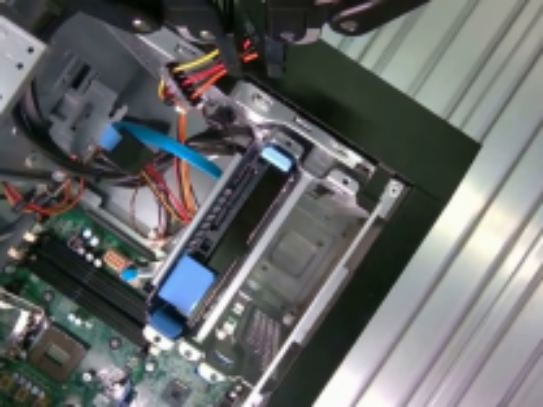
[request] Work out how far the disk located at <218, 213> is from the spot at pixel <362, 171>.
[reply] ~80 mm.
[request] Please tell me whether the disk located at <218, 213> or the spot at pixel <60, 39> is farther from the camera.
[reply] The spot at pixel <60, 39>.
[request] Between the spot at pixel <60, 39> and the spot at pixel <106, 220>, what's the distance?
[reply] ~162 mm.
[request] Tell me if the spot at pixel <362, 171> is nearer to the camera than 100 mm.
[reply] No.
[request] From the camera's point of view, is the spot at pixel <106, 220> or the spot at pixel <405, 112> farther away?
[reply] The spot at pixel <106, 220>.
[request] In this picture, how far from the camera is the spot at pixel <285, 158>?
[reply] ~190 mm.
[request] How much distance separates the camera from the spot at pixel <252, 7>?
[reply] ~181 mm.
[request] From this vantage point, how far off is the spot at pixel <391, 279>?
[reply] ~177 mm.
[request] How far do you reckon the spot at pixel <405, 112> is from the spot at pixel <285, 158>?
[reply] ~64 mm.
